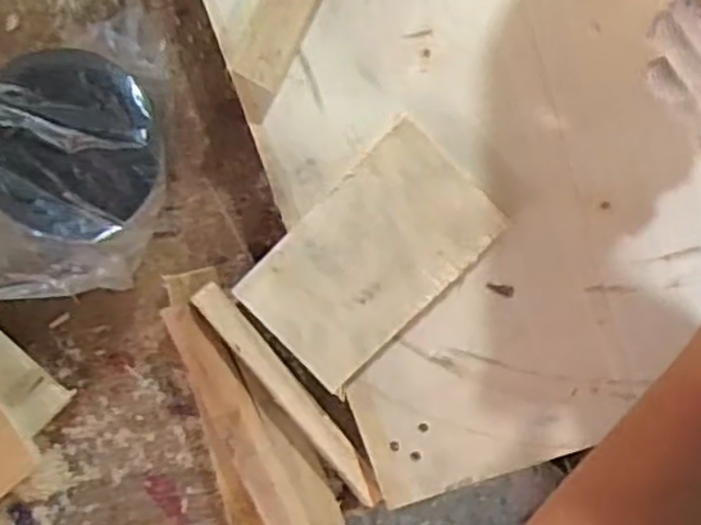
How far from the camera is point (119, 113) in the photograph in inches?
18.90

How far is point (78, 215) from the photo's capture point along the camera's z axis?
0.476 metres

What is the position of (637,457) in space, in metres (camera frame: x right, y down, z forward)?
(0.129, 0.087, 0.343)

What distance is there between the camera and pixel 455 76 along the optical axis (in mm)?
494

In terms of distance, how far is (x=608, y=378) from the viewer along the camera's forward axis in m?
0.493

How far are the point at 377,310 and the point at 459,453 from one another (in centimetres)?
11.1

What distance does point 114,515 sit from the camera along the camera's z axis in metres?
0.577

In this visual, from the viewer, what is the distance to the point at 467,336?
0.507 metres

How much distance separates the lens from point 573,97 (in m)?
0.487

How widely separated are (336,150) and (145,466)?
262mm

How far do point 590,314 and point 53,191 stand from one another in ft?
1.071

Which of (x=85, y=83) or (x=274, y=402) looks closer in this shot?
(x=85, y=83)

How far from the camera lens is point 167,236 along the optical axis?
550 mm

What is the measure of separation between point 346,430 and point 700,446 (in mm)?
248

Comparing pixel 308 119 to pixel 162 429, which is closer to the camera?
pixel 308 119

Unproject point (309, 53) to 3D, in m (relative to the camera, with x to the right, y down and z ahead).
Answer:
(-0.023, -0.123, 0.498)

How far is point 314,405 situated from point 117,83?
225mm

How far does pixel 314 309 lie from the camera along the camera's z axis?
1.652 ft

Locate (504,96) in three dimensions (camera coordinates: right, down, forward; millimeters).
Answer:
(94, -99, 491)

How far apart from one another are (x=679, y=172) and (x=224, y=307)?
0.962 ft

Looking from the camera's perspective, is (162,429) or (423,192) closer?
(423,192)
